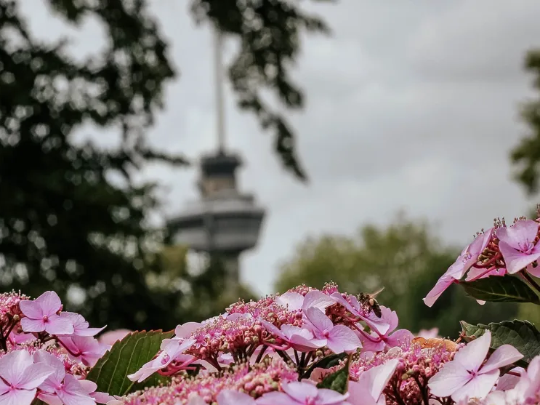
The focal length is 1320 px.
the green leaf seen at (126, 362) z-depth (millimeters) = 736
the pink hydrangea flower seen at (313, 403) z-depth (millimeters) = 583
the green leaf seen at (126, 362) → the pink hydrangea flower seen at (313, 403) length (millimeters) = 177
